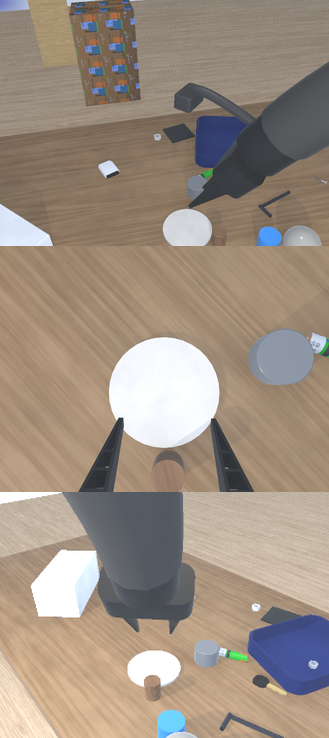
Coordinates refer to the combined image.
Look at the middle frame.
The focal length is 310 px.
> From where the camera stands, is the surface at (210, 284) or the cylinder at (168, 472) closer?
The cylinder at (168, 472)
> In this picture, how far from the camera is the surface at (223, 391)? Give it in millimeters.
258 mm
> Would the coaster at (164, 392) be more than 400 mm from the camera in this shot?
No
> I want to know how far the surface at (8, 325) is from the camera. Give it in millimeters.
268 mm
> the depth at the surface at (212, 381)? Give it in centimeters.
25.5 cm
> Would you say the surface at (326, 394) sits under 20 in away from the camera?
Yes
